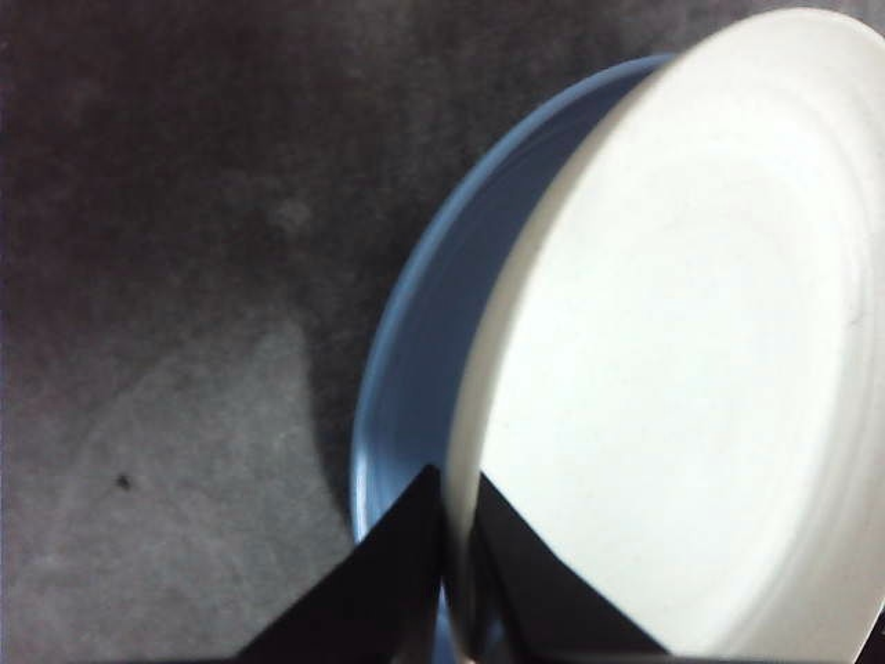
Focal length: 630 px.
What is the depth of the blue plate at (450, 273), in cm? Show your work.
Physical span ≈ 13.0 cm
Edge pixels: (351, 497), (580, 82)
Apparent span = √((580 − 351)² + (497 − 82)²) = 474 px
Depth = focal length × physical span ÷ apparent span = 630 × 13.0 ÷ 474 = 17.3 cm
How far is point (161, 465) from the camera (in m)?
0.143
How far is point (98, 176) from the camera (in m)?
0.123
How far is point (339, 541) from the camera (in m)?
0.173
